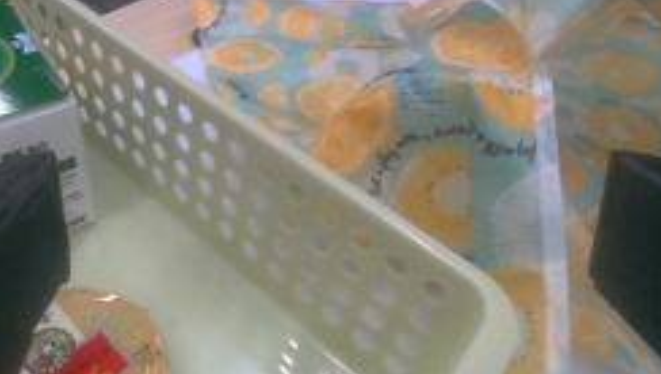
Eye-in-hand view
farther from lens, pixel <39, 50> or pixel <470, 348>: Pixel <39, 50>
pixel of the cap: No cap in view
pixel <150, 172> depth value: 278 mm
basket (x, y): <372, 261>
